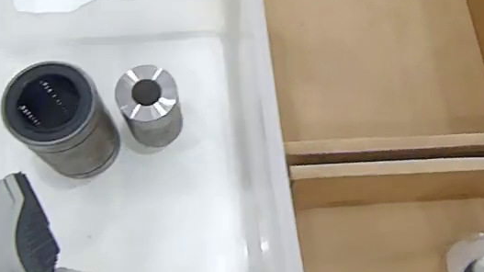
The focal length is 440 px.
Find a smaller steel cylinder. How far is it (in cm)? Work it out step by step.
Position in the image: (146, 107)
Edge pixels: (123, 118), (177, 94)
Size in the image = sqrt((177 - 123)^2 + (118 - 94)^2) = 59 px
True size: about 3.5 cm
Depth = focal length * true size / size in the image = 440 * 3.5 / 59 = 26.1 cm
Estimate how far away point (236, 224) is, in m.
0.30
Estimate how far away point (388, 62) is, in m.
0.35
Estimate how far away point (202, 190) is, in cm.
30.7
